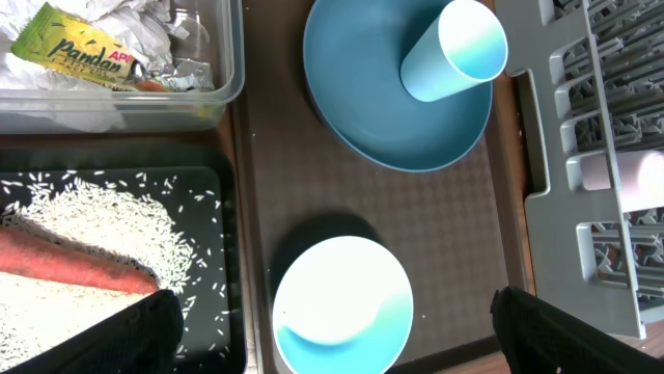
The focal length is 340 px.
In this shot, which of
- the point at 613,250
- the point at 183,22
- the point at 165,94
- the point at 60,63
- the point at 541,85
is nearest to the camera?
the point at 165,94

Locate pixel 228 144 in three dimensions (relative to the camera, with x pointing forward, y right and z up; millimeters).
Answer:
(297, -93, 38)

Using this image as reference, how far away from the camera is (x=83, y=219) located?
0.835 ft

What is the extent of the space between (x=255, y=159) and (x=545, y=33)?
34.9cm

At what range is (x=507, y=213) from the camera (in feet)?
1.281

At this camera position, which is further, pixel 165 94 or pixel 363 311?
pixel 363 311

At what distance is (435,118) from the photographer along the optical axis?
0.365 meters

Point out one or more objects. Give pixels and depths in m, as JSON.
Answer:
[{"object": "yellow-green wrapper", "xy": [77, 52], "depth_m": 0.247}, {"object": "white bowl", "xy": [342, 305], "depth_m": 0.311}, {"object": "orange carrot", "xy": [72, 264], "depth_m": 0.232}]

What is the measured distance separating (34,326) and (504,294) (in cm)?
30.6

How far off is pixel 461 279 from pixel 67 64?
1.312ft

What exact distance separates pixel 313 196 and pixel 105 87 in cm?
18.7

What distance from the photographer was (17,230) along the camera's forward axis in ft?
0.790

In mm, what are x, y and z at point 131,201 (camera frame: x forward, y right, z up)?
(267, -162, -11)

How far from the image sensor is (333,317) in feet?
1.009

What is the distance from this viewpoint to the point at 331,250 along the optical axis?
284 mm

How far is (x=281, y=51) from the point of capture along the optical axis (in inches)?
12.83

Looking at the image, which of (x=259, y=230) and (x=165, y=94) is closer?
(x=165, y=94)

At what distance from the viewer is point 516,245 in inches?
15.21
